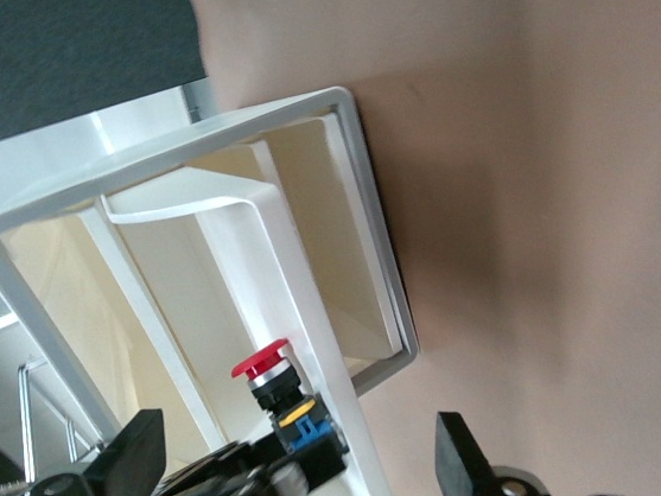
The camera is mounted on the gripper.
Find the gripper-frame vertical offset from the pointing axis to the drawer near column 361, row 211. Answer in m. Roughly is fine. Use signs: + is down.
-0.09

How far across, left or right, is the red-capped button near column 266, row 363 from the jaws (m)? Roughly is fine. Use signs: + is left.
0.03

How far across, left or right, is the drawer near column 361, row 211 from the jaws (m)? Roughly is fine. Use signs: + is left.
-0.04

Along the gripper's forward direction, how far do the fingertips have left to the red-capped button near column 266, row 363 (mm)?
108

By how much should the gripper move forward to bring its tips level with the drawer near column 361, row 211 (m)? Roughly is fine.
0.26

